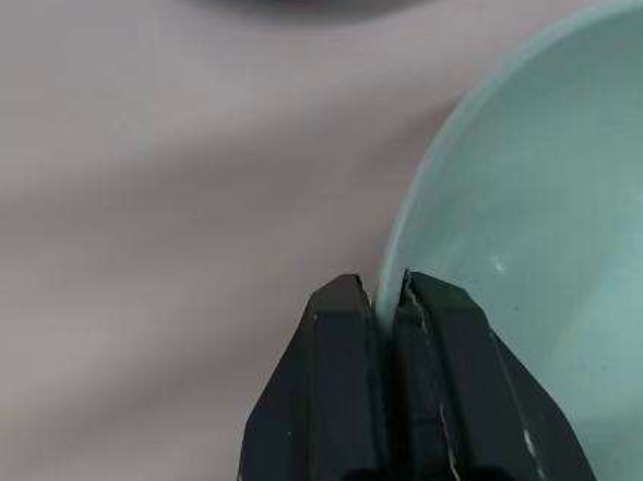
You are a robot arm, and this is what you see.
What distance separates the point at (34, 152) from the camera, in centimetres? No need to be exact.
Close to 14 centimetres.

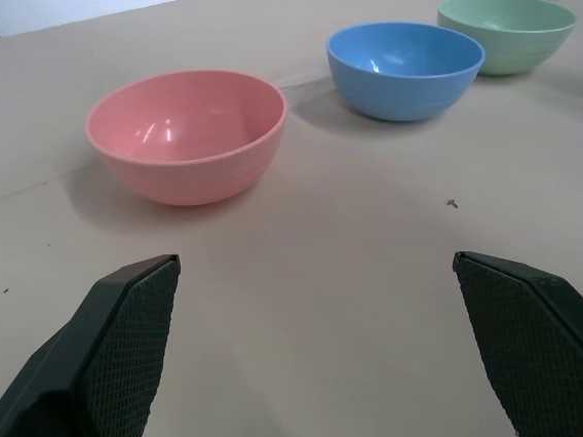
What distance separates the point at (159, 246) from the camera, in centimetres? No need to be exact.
Close to 25 centimetres.

